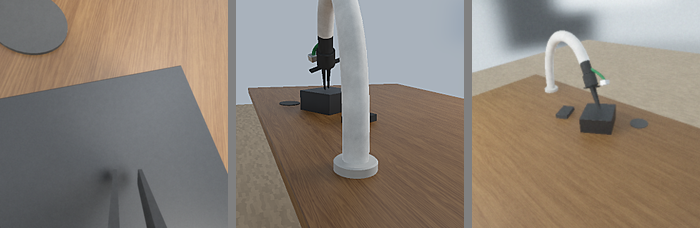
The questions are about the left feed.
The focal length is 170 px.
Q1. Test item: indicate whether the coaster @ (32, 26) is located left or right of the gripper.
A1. left

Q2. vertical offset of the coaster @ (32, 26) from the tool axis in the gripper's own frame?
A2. up: 0.120 m

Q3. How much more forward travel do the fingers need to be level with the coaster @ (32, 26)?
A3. 0.120 m

